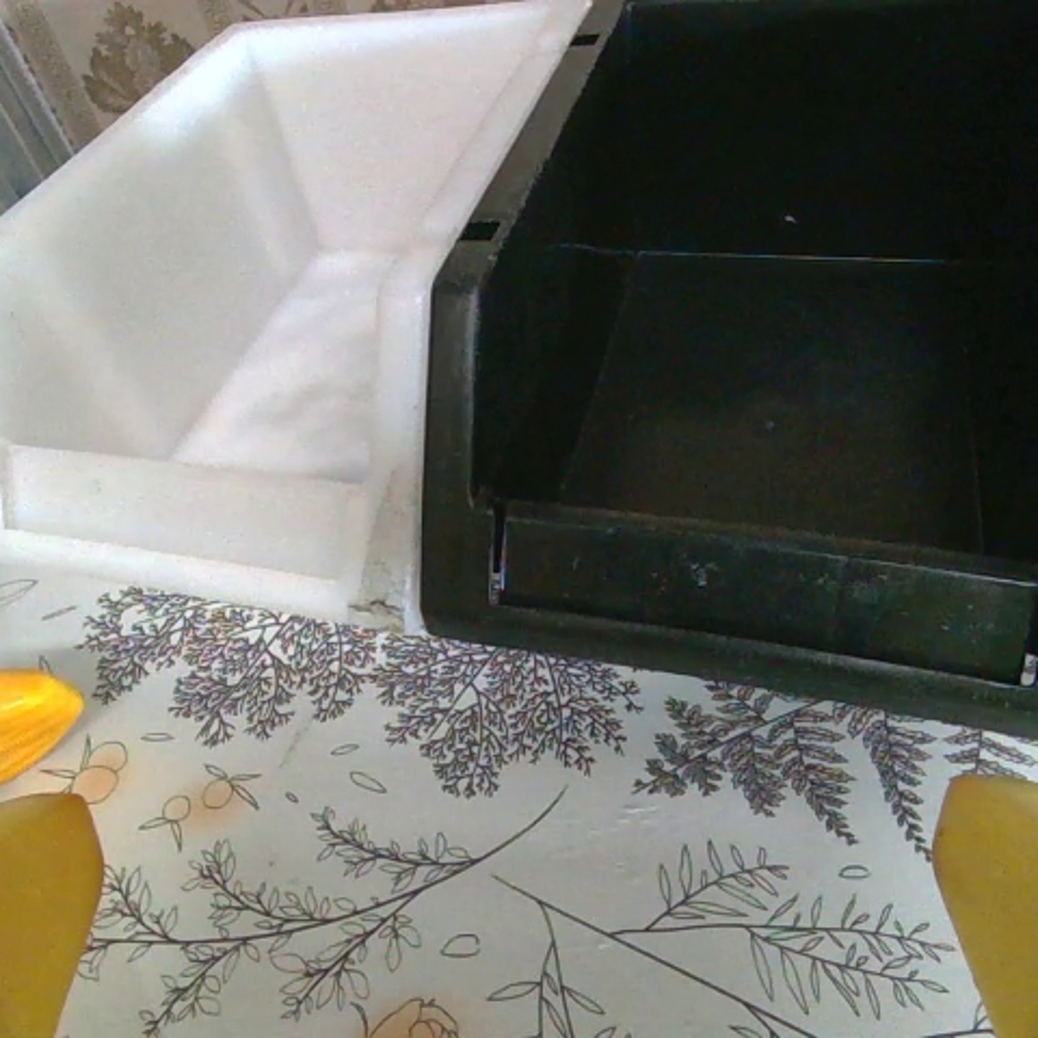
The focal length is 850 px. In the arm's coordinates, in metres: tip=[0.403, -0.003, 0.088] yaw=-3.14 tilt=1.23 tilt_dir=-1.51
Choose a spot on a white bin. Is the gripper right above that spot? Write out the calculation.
White bin: at (184, 334)
Going straight down, the gripper lands at: (576, 1001)
Offset right in the image ~ -0.105 m
Offset up in the image ~ 0.178 m
Image right, in the arm's axes = (cos(yaw), sin(yaw)) = (cos(-3.14), sin(-3.14)) = (-1.000, -0.002)
Image up, in the arm's axes = (-sin(yaw), cos(yaw)) = (0.002, -1.000)
Move = offset right * image right + offset up * image up = -0.105 * (-1.000, -0.002) + 0.178 * (0.002, -1.000) = (0.105, -0.178) m
Target = tip + move = (0.403, -0.003) + (0.105, -0.178) = (0.508, -0.181) m
Length of the move = sqrt(0.105**2 + (-0.178)**2) = 0.207 m
Lined up (within 0.02 m)? 0.207 >= 0.02, so no
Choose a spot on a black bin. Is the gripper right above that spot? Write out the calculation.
Black bin: at (805, 377)
Going straight down, the gripper lands at: (576, 1001)
Offset right in the image ~ 0.074 m
Offset up in the image ~ 0.149 m
Image right, in the arm's axes = (cos(yaw), sin(yaw)) = (cos(-3.14), sin(-3.14)) = (-1.000, -0.002)
Image up, in the arm's axes = (-sin(yaw), cos(yaw)) = (0.002, -1.000)
Move = offset right * image right + offset up * image up = 0.074 * (-1.000, -0.002) + 0.149 * (0.002, -1.000) = (-0.074, -0.149) m
Target = tip + move = (0.403, -0.003) + (-0.074, -0.149) = (0.329, -0.152) m
Length of the move = sqrt((-0.074)**2 + (-0.149)**2) = 0.166 m
Lined up (within 0.02 m)? 0.166 >= 0.02, so no
